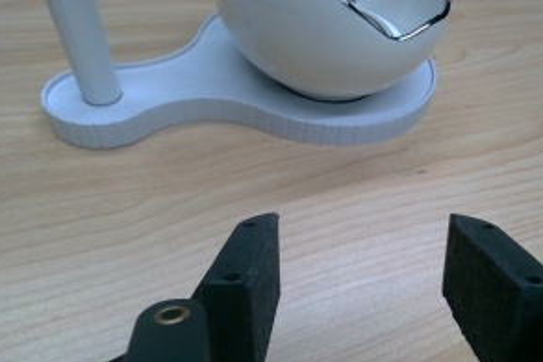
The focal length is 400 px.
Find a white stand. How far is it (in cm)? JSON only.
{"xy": [201, 84], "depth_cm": 24.0}
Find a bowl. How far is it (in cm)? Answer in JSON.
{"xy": [336, 49], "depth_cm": 19.2}
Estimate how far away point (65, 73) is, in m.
0.23
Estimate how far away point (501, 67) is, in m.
0.34
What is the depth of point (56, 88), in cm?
22.0
